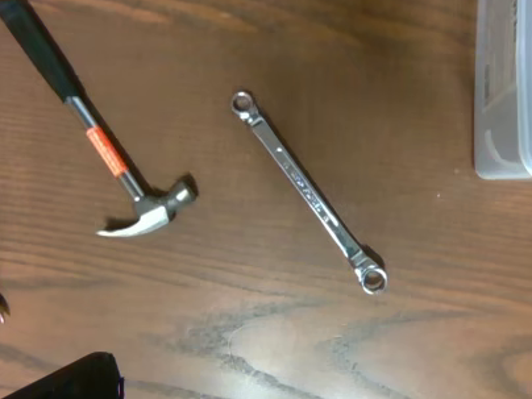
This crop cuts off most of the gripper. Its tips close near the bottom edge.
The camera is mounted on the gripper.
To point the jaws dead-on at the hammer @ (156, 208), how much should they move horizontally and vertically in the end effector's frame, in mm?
left 115 mm; down 41 mm
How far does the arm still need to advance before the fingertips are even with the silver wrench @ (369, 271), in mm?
roughly 183 mm
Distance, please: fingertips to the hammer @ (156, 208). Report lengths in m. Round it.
roughly 0.23 m
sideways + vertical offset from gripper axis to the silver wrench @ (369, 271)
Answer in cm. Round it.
right 3 cm; down 9 cm
